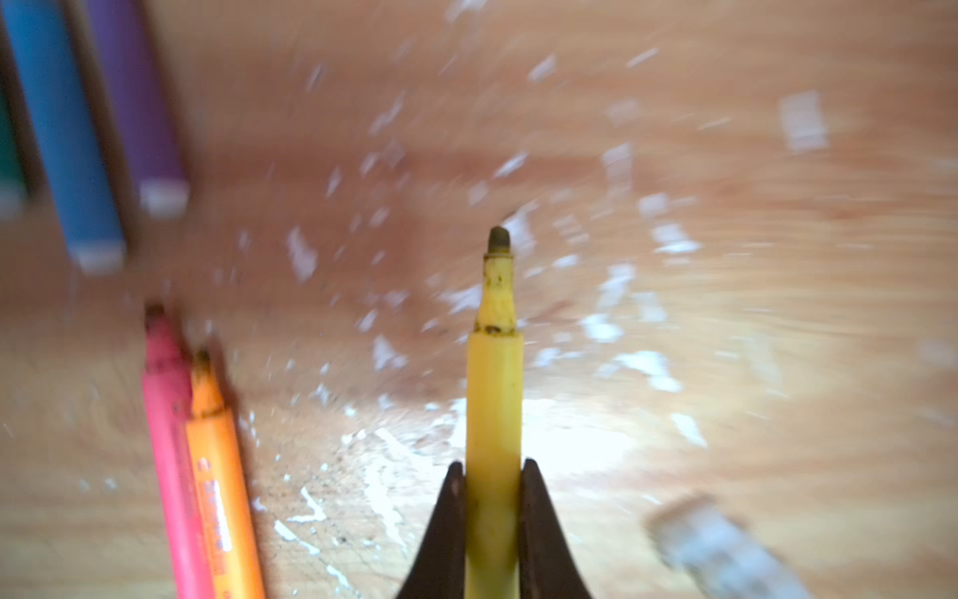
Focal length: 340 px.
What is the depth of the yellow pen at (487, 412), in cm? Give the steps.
Actual size ≈ 1.3 cm
Endpoints: (466, 412), (521, 413)
Apparent size = √((521 - 466)² + (413 - 412)²) = 55 px
Depth = focal length · actual size / apparent size = 340 · 1.3 / 55 = 8.0 cm
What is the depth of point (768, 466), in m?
0.176
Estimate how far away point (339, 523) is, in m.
0.154
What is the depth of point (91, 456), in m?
0.144
